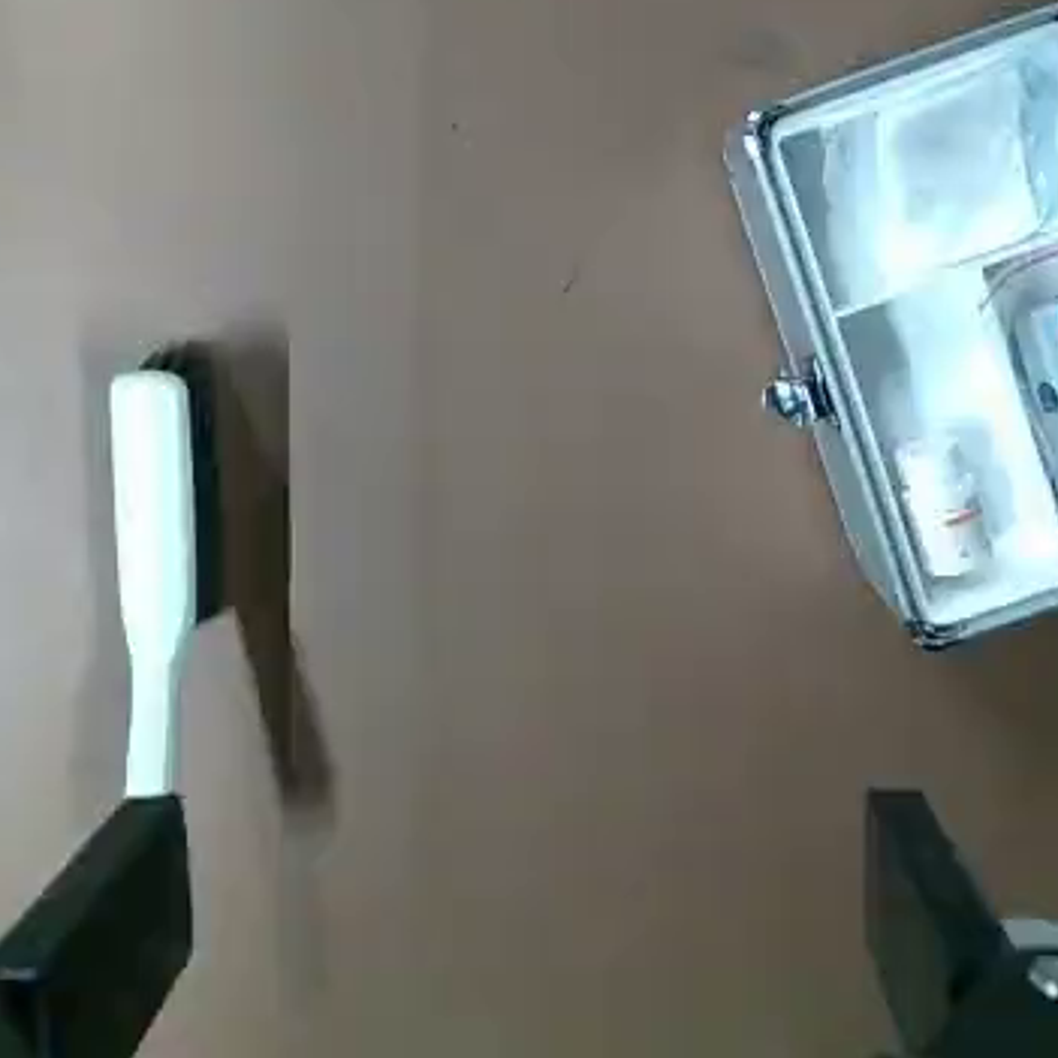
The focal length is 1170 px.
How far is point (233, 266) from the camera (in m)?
0.61
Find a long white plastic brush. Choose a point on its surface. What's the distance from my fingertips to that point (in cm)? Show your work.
Where the fingertips would meet: at (536, 802), depth: about 15.6 cm
Long white plastic brush: at (152, 420), depth: about 57.9 cm
Forward = object depth - fingertip depth = 57.9 - 15.6 = 42.3 cm
Right of the fingertips: about -21.4 cm
Down from the fingertips: about -4.1 cm
Straight-line distance = sqrt(forward^2 + right^2 + down^2) = sqrt(42.3^2 + (-21.4)^2 + (-4.1)^2) = 47.6 cm
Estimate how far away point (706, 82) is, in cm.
60.1
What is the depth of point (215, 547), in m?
0.63
